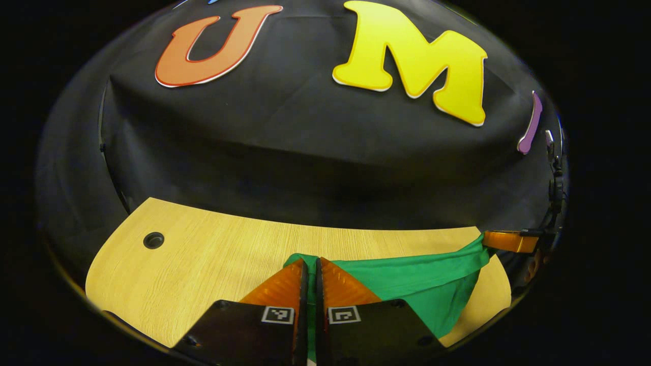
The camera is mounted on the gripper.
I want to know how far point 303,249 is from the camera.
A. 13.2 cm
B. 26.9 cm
B.
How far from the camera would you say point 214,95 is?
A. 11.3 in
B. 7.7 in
B.
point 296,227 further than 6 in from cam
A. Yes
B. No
A.
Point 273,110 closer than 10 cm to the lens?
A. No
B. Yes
A.
